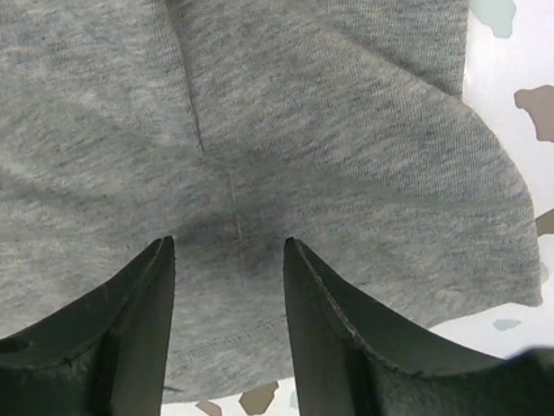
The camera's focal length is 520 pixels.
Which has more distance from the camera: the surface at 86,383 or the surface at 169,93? the surface at 169,93
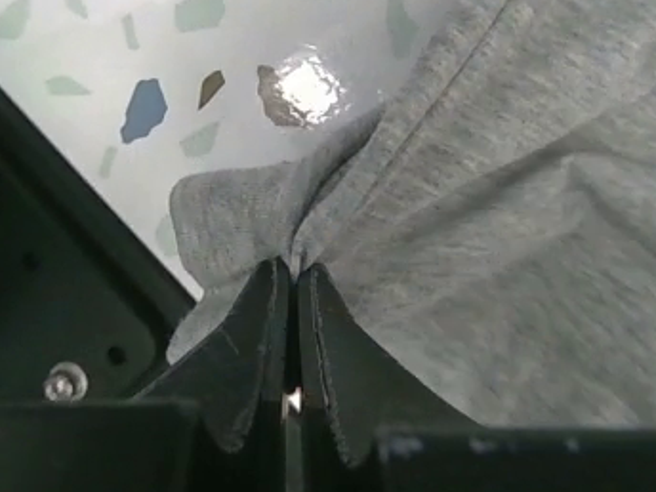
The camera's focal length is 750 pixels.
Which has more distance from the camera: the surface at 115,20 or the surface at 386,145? the surface at 115,20
